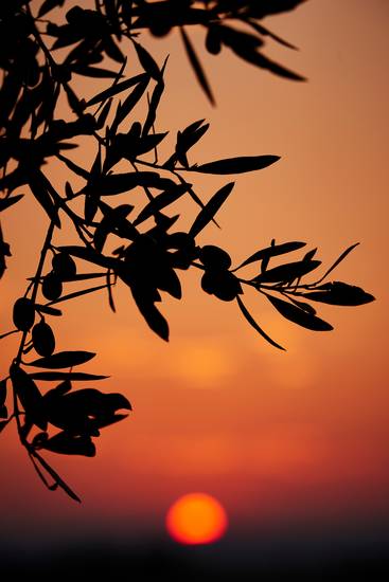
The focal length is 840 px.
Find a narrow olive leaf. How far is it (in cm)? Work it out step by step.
Pixel: (236, 164)
Endpoints: (190, 169), (279, 159)
Span in the image = sqrt((279 - 190)**2 + (169 - 159)**2) = 90 px
Real span ~ 5.2 cm
Distance from the camera = focal length * real span / span in the image = 840 * 5.2 / 90 = 48.5 cm
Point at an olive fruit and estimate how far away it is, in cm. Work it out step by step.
Pixel: (43, 339)
Endpoints: (40, 321), (46, 355)
Span in the image = sqrt((46 - 40)**2 + (355 - 321)**2) = 35 px
Real span ~ 2.1 cm
Distance from the camera = focal length * real span / span in the image = 840 * 2.1 / 35 = 50.4 cm
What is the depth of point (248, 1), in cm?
37.3
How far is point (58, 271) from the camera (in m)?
0.51
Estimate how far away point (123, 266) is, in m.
0.46
